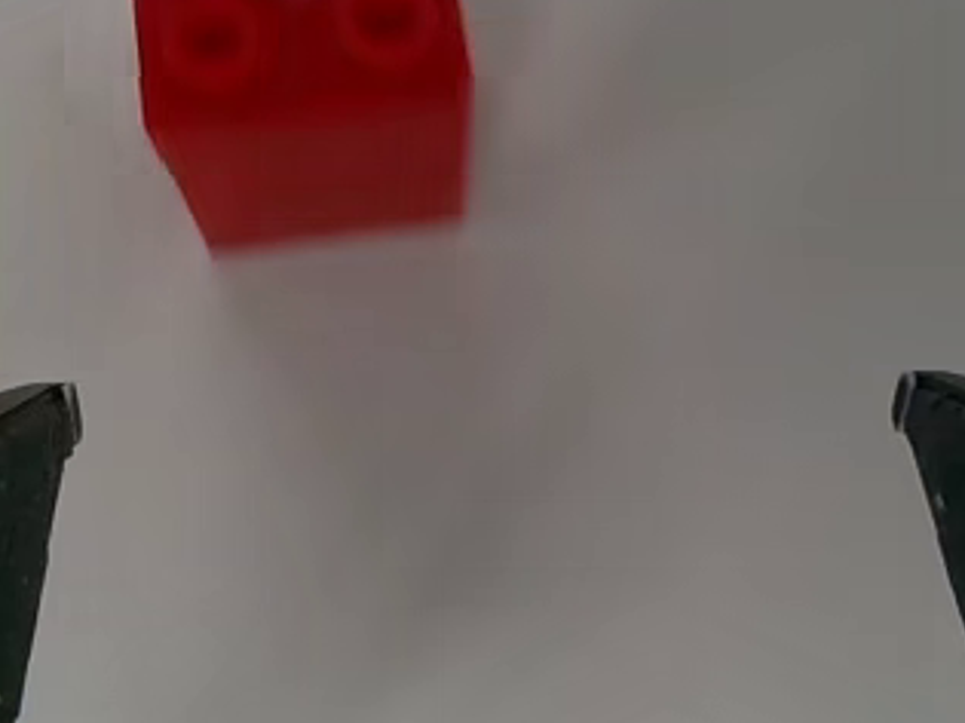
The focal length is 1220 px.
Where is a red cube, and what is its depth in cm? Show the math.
Location: (298, 29)
Opposite edges: (137, 57), (463, 16)
Size in the image = √((463 − 137)² + (57 − 16)²) = 329 px
True size ≈ 3.0 cm
Depth = focal length × true size ÷ size in the image = 1220 × 3.0 ÷ 329 = 11.1 cm
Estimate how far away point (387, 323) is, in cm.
14.6
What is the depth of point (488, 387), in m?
0.144
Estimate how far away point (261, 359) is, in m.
0.144
